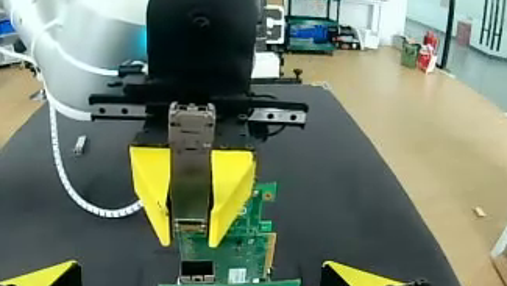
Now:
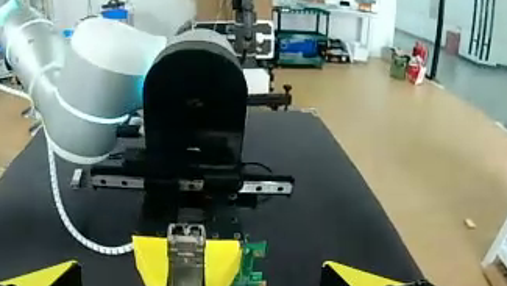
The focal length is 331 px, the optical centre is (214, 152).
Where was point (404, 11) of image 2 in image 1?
[415, 0]
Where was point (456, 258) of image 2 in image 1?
[466, 246]
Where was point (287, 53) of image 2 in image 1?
[298, 39]
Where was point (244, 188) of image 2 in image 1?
[254, 115]
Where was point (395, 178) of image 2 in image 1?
[405, 164]
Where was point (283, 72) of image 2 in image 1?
[293, 58]
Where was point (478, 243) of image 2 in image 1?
[487, 232]
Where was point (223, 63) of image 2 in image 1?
out of view
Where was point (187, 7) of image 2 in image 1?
out of view
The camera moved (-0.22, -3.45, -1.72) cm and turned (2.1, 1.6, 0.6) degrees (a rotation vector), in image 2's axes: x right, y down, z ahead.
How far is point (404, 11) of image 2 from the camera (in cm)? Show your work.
In image 1: (415, 0)
Lens distortion: too large to triangulate
Depth ~ 379.4 cm
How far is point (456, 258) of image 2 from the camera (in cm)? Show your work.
In image 1: (466, 246)
Lens distortion: too large to triangulate
Depth ~ 117.9 cm
